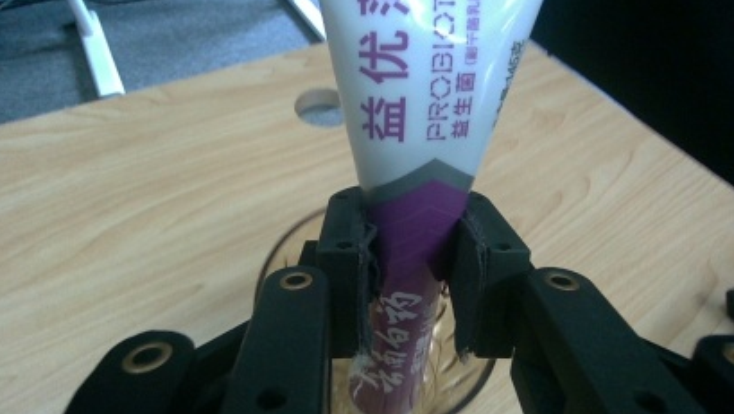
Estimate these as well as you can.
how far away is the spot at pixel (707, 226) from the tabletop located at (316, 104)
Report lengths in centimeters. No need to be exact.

approx. 32 centimeters

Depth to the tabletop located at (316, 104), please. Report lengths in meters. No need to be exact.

approx. 0.33 meters

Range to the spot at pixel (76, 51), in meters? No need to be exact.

approx. 1.25 meters

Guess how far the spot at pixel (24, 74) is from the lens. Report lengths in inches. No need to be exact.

approx. 46 inches

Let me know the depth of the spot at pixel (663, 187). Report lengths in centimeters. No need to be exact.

approx. 31 centimeters

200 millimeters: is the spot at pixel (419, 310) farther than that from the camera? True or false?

false

